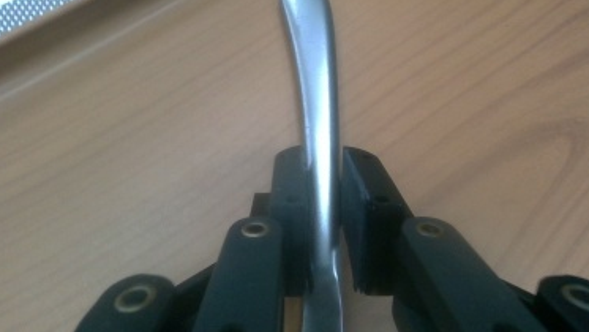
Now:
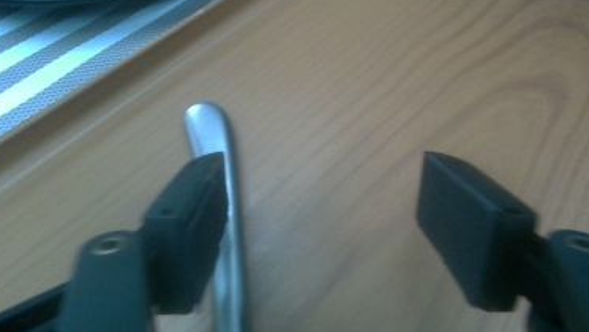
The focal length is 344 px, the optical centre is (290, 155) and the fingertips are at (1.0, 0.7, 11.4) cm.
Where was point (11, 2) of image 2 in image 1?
out of view
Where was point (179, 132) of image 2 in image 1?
[273, 23]
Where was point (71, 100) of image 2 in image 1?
out of view
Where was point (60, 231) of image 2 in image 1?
[146, 109]
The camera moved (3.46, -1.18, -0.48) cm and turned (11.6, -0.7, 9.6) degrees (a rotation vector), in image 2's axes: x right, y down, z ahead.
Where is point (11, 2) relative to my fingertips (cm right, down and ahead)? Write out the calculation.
Match in image 1: out of view, so can't triangulate
Depth ≈ 15.1 cm
Right of the camera ≈ -12.4 cm
Down from the camera ≈ -6.8 cm
From the fingertips = (right, down, depth) - fingertips = (-12.4, -6.8, 15.1) - (1.0, 0.7, 11.4) = (-13.4, -7.5, 3.7) cm
Would the fingertips close on that exact spot? no
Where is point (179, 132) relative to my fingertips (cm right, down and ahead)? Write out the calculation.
Match in image 1: (273, 23)
Lens distortion: small
With the camera's turn undone = (273, 23) rotated by (-11.6, 0.7, -9.6) degrees = (263, 102)
Parallax in x = 263 - 179 = 84 px
Pixels from centre = 263 - 290 = -27 px
Depth = (focal length × move right - pixels from centre × move ahead) / parallax = (344 × 3.46 - (-27) × (-0.48)) / 84 = (1190.24 - 12.96) / 84 = 1177.28 / 84 = 14.0 cm
Right of the camera = (x - centre x) × depth / focal length = (179 - 290) × 14.0 / 344 = -4.5 cm
Down from the camera = (y - centre y) × depth / focal length = (132 - 155) × 14.0 / 344 = -0.9 cm
From the fingertips = (right, down, depth) - fingertips = (-4.5, -0.9, 14.0) - (1.0, 0.7, 11.4) = (-5.5, -1.6, 2.6) cm
Would the fingertips close on that exact spot? no
